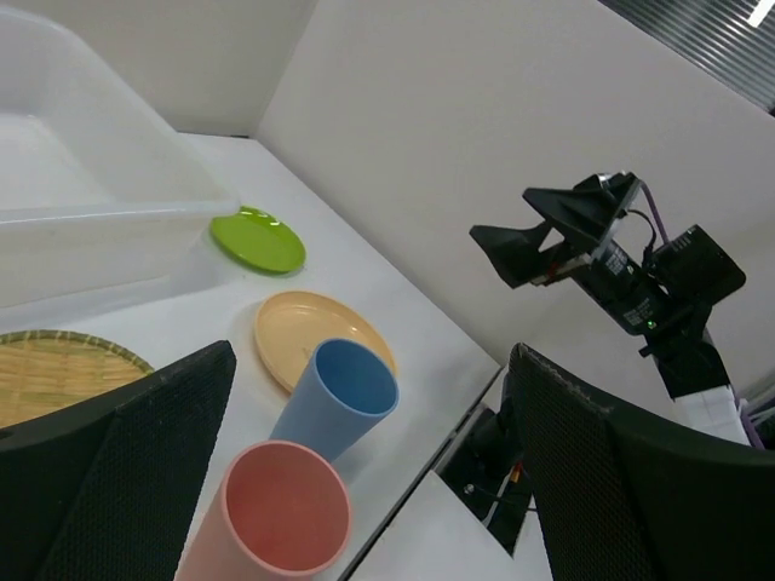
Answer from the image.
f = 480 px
Input: To bring the pink cup within the gripper's grasp, should the gripper travel toward the camera image's right side?
Output: no
Input: Which way should the woven lattice plate at (52, 369) be pushed to move it toward the nearest side edge of the photo, left or right?
Output: left
